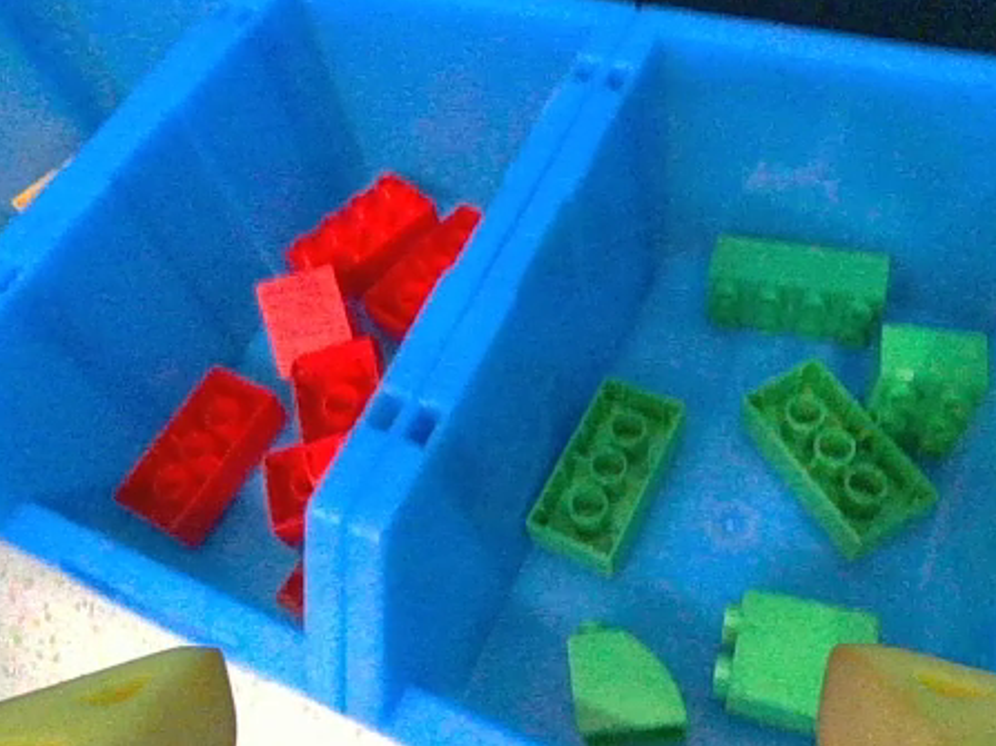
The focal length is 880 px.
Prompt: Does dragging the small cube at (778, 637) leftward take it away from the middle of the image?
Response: No.

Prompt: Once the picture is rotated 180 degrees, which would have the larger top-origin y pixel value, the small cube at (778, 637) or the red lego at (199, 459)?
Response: The red lego.

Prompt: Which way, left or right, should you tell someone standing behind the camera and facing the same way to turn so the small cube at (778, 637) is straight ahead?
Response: Right.

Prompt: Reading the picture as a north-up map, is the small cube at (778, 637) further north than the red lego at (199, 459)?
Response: No.

